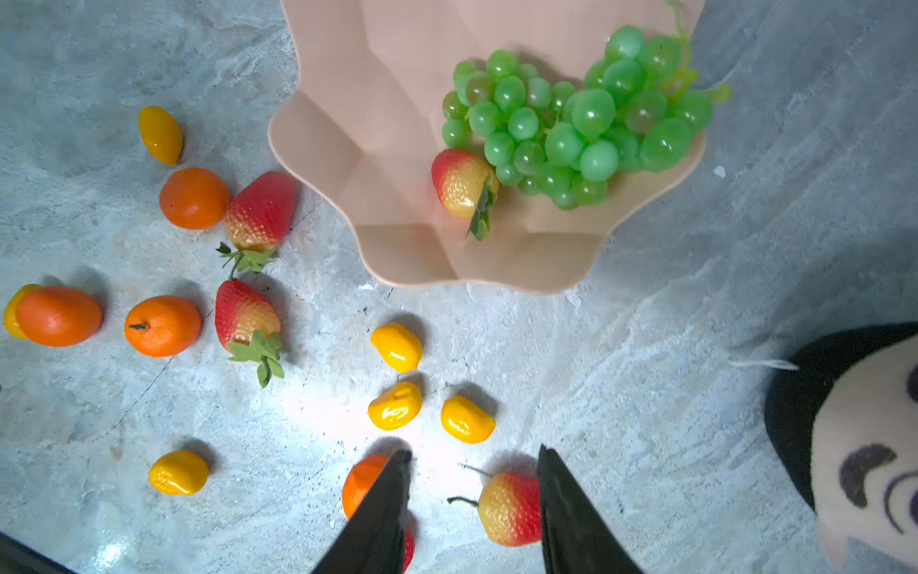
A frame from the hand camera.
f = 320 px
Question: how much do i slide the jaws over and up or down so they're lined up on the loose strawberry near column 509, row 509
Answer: 0.026 m right / 0.129 m down.

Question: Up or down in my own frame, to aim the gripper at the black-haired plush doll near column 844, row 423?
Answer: Down.

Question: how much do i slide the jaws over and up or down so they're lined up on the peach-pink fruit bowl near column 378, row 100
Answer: 0.067 m left / 0.095 m up.

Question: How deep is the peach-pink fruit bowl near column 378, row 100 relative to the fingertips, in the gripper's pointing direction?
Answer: About 0.204 m.

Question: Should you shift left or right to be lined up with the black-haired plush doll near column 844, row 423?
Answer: Right.

